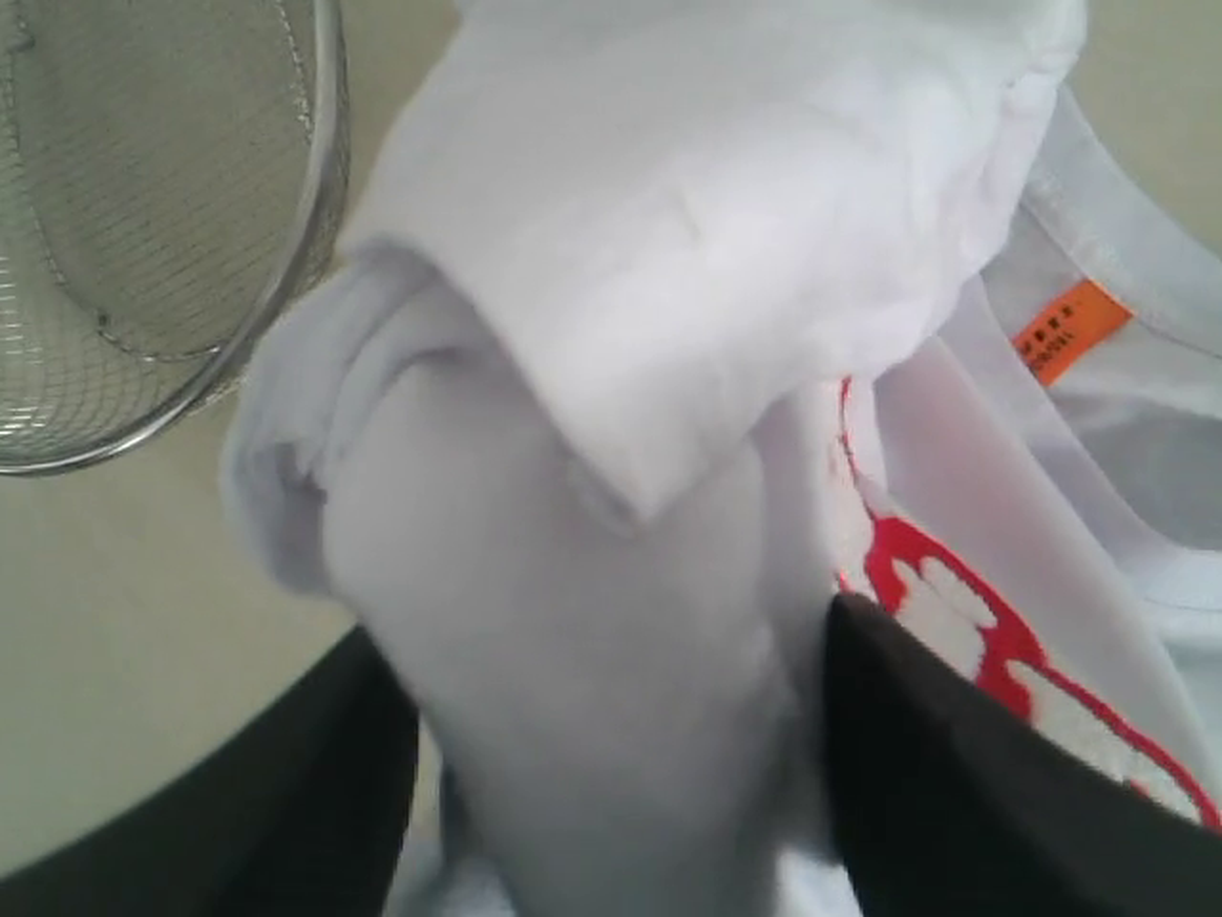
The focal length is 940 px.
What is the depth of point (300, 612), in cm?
30.5
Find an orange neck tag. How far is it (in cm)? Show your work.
Pixel: (1070, 331)
Endpoints: (1026, 363), (1109, 295)
Apparent span = sqrt((1109 - 1026)^2 + (363 - 295)^2) = 107 px
Actual span: about 2.7 cm
Distance from the camera = focal length * actual span / apparent span = 940 * 2.7 / 107 = 23.7 cm
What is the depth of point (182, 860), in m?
0.075
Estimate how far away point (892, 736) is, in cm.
10.1
